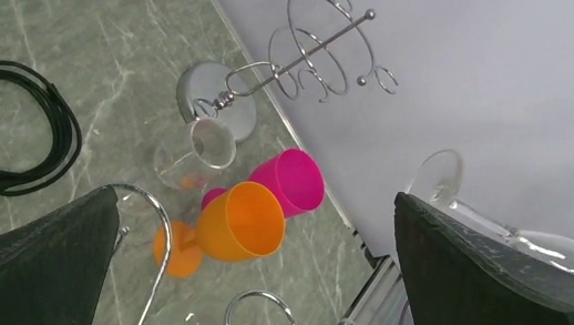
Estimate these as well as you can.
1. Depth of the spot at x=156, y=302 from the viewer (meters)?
0.594
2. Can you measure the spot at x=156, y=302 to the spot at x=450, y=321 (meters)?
0.546
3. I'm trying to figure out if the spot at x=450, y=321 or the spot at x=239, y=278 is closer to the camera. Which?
spot at x=450, y=321
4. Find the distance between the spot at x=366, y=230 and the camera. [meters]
0.956
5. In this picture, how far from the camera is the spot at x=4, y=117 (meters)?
0.536
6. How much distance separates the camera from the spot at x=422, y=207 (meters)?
0.128
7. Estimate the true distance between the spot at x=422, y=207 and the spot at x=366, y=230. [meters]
0.845
